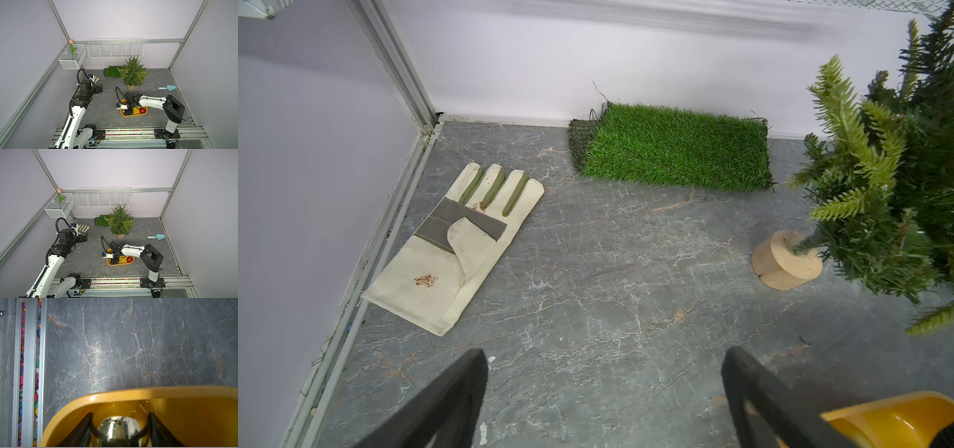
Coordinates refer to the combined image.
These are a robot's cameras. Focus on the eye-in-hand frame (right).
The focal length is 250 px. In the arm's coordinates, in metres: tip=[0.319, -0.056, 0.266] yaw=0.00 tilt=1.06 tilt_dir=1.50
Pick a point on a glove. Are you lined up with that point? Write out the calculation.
Glove: at (456, 247)
Going straight down, the gripper lands at: (576, 390)
Gap right in the image ~ -0.183 m
Gap up in the image ~ 0.164 m
Image right, in the arm's axes = (cos(yaw), sin(yaw)) = (cos(0.00), sin(0.00)) = (1.000, 0.000)
Image up, in the arm's axes = (-sin(yaw), cos(yaw)) = (0.000, 1.000)
Move = gap right * image right + gap up * image up = -0.183 * (1.000, 0.000) + 0.164 * (0.000, 1.000) = (-0.183, 0.164) m
Target = tip + move = (0.319, -0.056) + (-0.183, 0.164) = (0.136, 0.108) m
Length of the move = sqrt((-0.183)**2 + 0.164**2) = 0.246 m
Lined up (within 0.02 m)? 0.246 >= 0.02, so no
